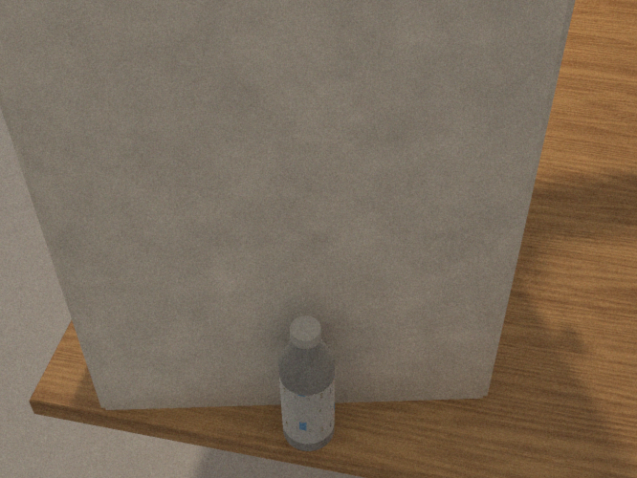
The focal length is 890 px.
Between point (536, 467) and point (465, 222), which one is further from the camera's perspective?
point (536, 467)

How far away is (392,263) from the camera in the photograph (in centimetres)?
84.0

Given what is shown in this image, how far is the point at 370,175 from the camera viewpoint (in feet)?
2.488

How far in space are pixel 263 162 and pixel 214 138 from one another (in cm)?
4.7

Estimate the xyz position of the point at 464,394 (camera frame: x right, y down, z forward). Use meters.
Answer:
(0.164, 0.174, 1.004)

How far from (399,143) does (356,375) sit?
1.079 ft

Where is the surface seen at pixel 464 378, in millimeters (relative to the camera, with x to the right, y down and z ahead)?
(160, 153, 981)

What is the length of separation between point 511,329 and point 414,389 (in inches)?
6.36

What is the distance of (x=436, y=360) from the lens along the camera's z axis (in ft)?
3.137

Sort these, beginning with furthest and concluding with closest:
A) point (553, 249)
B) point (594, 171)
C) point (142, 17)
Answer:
point (594, 171) → point (553, 249) → point (142, 17)

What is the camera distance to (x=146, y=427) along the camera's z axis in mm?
1003

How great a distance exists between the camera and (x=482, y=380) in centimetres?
98.5

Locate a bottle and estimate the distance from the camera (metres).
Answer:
[307,386], 0.879 metres

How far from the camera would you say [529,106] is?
70.9 centimetres

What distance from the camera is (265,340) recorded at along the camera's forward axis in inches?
36.30

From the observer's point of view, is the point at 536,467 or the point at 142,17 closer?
the point at 142,17

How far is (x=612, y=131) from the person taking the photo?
4.362ft

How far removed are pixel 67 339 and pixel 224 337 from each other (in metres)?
0.259
